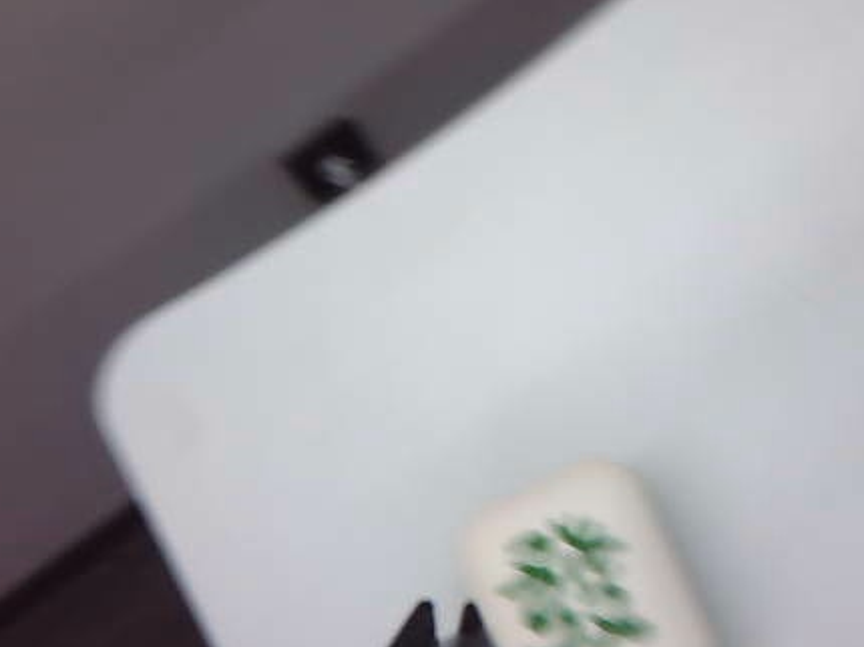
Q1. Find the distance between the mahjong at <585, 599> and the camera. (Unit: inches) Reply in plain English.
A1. Approximately 14.2 inches.

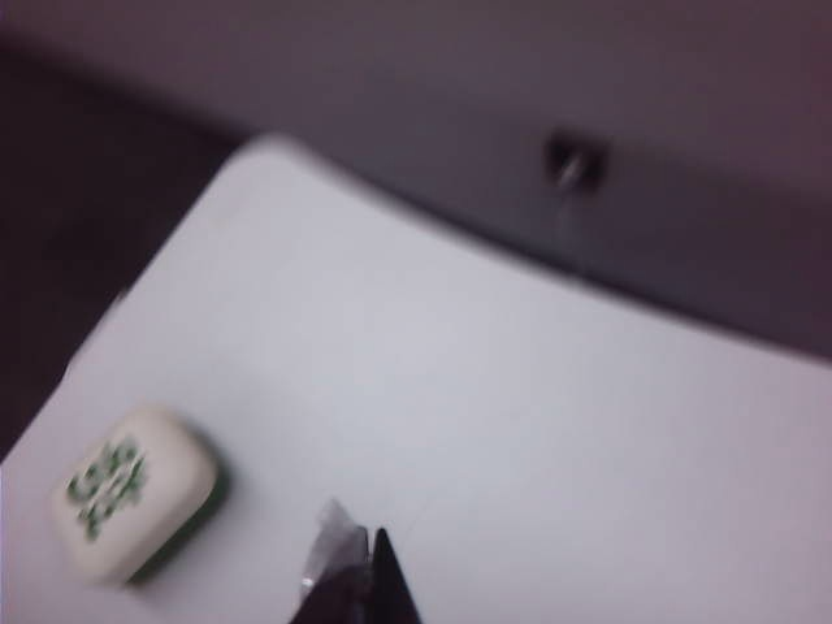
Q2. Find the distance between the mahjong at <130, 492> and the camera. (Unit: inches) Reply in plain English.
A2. Approximately 15.5 inches.

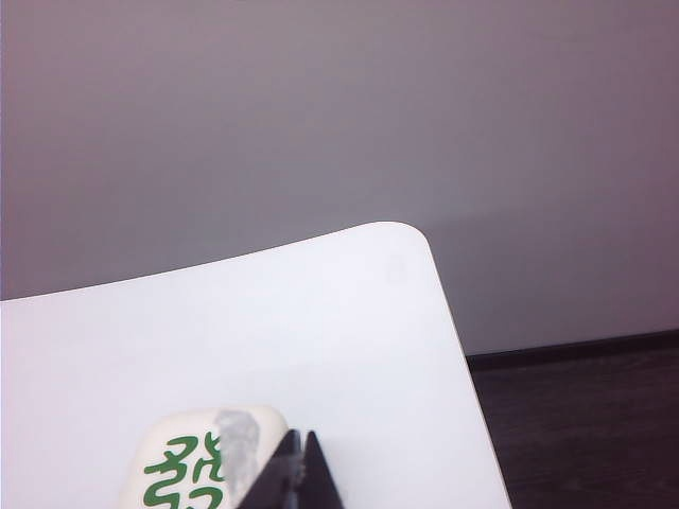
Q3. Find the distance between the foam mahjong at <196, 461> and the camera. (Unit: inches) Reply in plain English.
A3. Approximately 12.1 inches.

